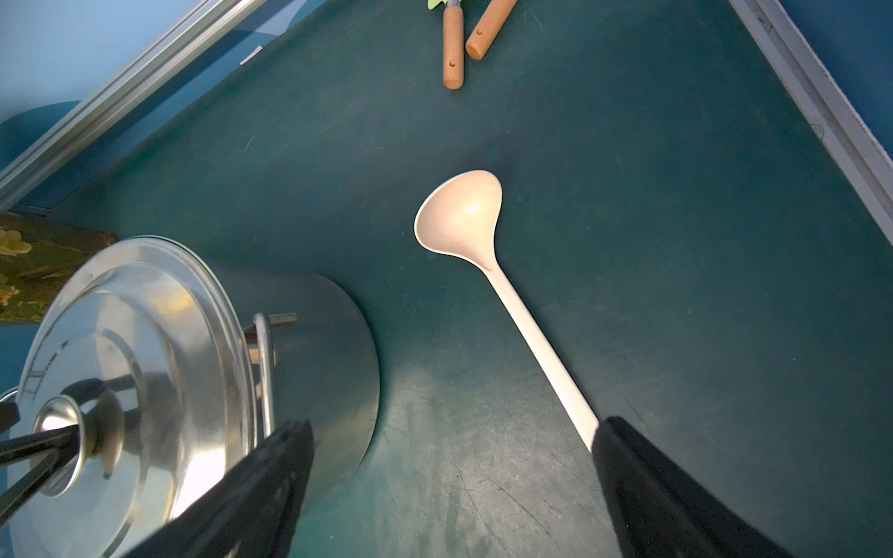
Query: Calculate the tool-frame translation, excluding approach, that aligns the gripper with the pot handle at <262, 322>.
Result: Shift 12.7 cm to the left and 3.4 cm down.
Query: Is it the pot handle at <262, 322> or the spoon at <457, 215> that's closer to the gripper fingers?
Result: I'd say the pot handle.
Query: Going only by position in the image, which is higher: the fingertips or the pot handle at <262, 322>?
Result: In the image, the pot handle at <262, 322> appears higher than the fingertips.
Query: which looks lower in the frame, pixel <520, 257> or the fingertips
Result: In the frame, the fingertips appear lower than pixel <520, 257>.
